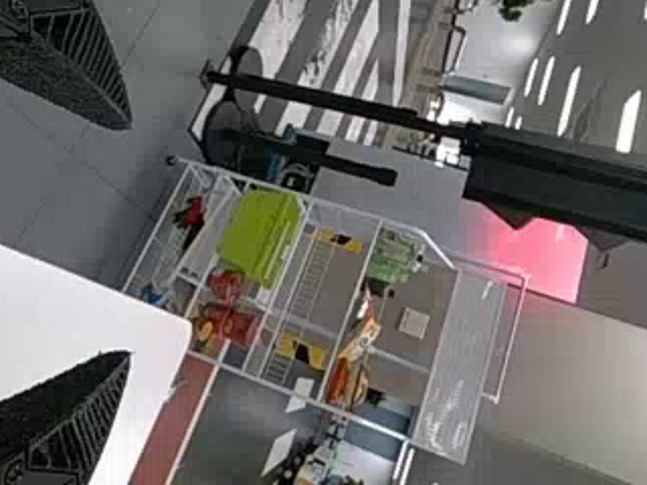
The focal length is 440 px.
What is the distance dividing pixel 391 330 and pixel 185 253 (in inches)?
42.12

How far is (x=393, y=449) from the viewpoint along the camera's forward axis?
9.79 meters

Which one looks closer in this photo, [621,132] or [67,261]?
[67,261]

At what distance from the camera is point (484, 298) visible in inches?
70.96

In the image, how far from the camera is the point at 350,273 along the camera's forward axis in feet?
7.76

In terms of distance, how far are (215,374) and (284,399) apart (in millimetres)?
3061

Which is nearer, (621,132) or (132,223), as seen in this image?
(132,223)

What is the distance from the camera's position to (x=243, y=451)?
15.177 feet

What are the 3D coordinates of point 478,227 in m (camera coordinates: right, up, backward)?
(0.817, 0.080, -2.353)

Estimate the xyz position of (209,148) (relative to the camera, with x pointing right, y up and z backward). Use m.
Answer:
(-0.523, 0.430, -1.980)

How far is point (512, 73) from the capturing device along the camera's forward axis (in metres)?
9.74

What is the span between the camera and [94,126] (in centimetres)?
136.5

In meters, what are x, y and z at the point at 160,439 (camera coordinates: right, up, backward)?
(-0.998, -1.209, -2.632)

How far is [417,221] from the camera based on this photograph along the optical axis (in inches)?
94.68

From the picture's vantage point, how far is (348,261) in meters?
2.39

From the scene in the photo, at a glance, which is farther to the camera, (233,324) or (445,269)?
(445,269)

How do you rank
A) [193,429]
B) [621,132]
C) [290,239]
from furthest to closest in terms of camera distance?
[621,132] → [193,429] → [290,239]

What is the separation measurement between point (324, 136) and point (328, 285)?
0.94 meters

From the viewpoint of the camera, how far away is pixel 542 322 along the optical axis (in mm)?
2161

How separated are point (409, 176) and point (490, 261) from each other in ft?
2.10

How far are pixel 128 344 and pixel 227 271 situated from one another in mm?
1177

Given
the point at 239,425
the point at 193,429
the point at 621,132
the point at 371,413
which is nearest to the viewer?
the point at 193,429

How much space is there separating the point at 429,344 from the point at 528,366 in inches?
18.23
